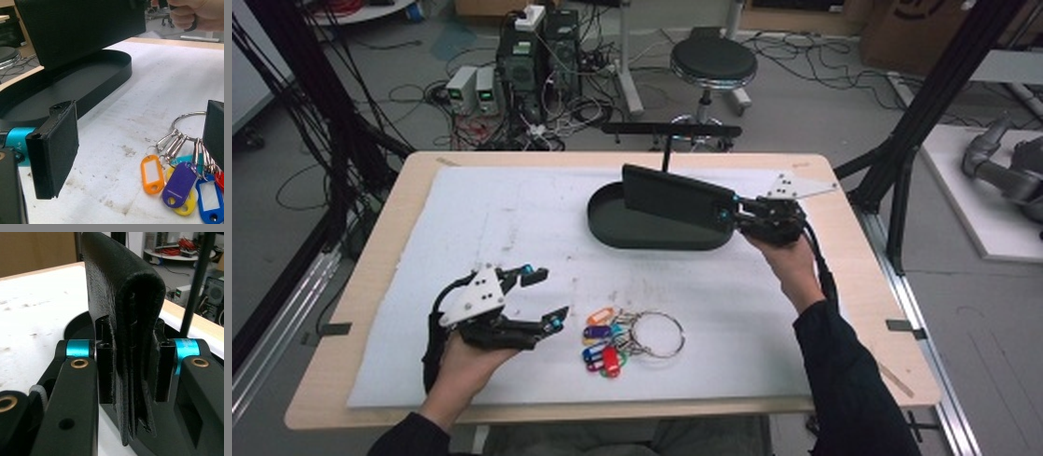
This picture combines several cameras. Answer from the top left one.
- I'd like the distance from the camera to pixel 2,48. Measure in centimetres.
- That's 118.0 centimetres.
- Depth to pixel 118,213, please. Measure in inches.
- Approximately 7.3 inches.
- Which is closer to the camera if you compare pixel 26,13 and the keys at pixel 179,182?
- The keys at pixel 179,182, I think.
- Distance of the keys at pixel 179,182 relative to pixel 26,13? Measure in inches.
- Straight line: 10.5 inches.
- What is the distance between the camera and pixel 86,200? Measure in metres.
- Roughly 0.201 metres.
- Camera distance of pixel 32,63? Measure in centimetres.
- Depth: 244.4 centimetres.
